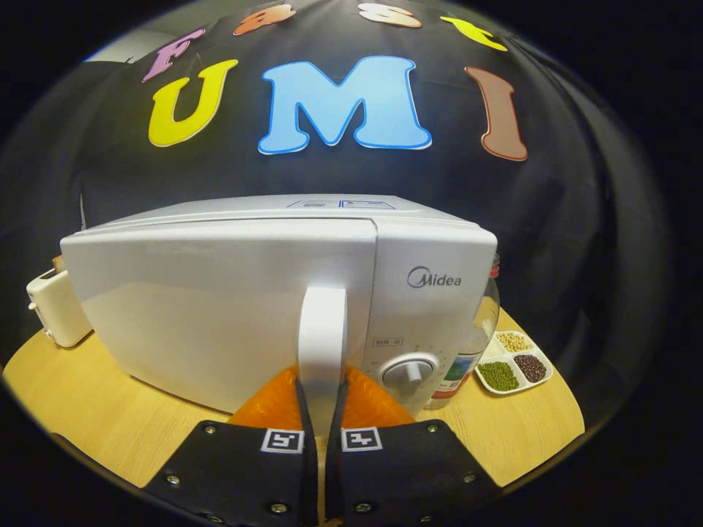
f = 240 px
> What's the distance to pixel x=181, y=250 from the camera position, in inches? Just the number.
4.1
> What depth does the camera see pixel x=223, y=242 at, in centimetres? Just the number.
10.4
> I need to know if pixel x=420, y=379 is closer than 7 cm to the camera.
no
